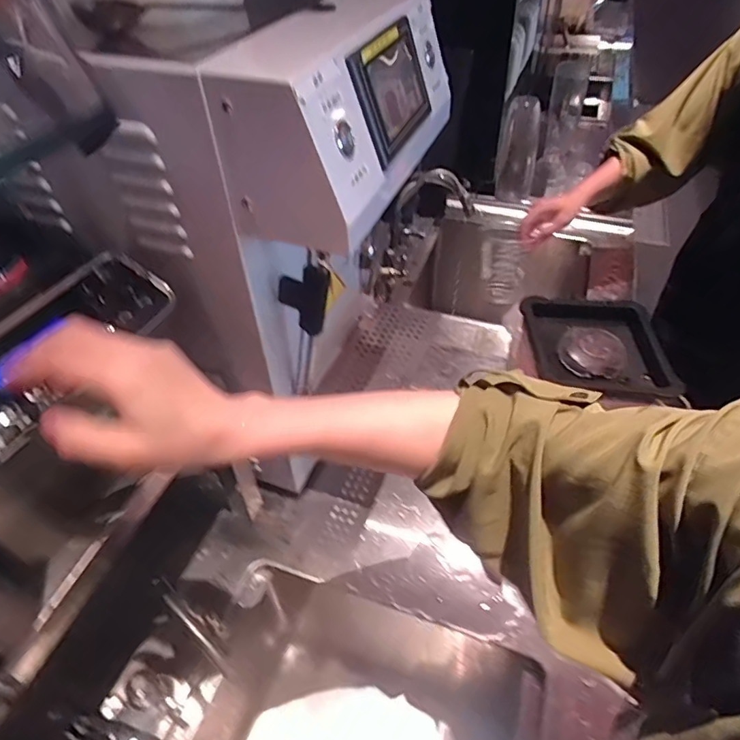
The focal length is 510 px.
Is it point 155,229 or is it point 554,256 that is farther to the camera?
point 554,256

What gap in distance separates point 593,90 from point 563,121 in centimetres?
50.1

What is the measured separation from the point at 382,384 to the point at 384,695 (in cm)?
50.7

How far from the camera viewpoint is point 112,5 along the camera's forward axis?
401 mm

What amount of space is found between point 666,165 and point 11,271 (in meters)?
1.010

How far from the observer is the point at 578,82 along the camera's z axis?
1.410m

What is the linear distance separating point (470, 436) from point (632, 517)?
11.4 centimetres

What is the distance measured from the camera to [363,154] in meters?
0.398

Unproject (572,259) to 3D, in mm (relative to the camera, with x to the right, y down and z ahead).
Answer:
(467, -255, 1177)

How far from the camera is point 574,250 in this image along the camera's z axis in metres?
1.168

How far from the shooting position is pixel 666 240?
88.91 inches

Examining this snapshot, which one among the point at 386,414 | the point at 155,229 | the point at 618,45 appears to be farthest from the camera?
the point at 618,45

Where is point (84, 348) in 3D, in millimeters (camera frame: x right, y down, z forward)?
(-161, -12, 291)

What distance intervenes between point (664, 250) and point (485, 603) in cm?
224.4

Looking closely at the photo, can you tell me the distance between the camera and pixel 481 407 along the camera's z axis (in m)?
0.358

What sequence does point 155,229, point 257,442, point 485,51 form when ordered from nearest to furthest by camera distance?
point 257,442 → point 155,229 → point 485,51

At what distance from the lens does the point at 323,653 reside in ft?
2.694

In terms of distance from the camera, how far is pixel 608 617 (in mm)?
320

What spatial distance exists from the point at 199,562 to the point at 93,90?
544 millimetres

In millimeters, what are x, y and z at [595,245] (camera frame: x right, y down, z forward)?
(509, -281, 1154)

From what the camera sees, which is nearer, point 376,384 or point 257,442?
point 257,442

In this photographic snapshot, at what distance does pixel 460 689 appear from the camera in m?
0.800

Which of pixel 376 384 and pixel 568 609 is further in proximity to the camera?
pixel 376 384
